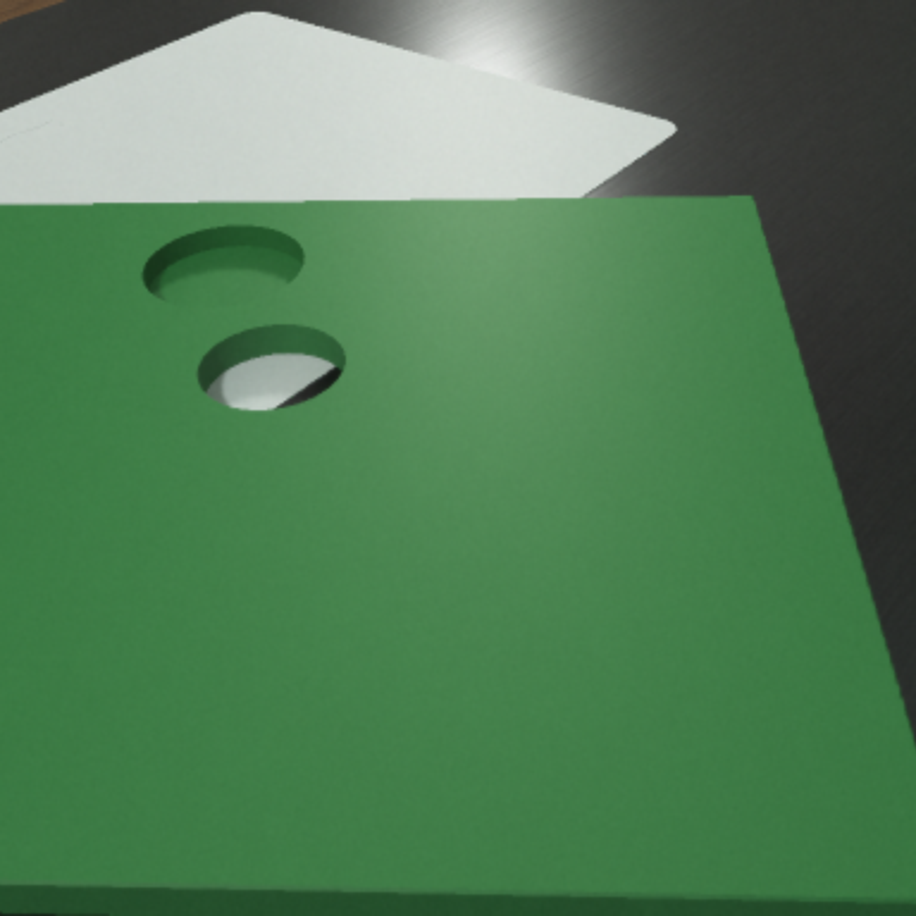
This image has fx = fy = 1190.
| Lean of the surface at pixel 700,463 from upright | 90° |
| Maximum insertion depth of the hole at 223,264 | 6 mm |
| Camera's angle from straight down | 50° |
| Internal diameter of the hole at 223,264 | 42 mm |
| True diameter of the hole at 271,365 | 34 mm |
